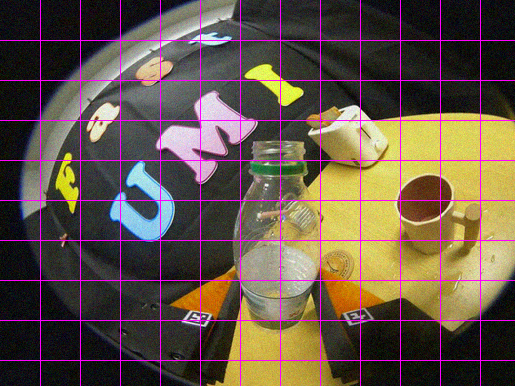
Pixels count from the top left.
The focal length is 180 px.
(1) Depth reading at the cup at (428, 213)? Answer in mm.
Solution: About 164 mm.
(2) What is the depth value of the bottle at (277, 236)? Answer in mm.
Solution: I'd estimate 90 mm.
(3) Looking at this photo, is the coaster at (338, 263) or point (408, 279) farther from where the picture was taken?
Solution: The coaster at (338, 263) is the farther one.
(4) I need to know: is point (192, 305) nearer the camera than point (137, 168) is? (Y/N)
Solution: Y
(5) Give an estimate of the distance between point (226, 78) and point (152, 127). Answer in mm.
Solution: Roughly 417 mm in a straight line.
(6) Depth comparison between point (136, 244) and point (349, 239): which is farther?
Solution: Point (136, 244) is more distant.
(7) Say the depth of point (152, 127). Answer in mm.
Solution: I'd say 619 mm.
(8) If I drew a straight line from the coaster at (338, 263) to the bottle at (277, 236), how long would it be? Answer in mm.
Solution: About 267 mm apart.
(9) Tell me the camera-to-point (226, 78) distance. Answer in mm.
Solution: Roughly 649 mm.
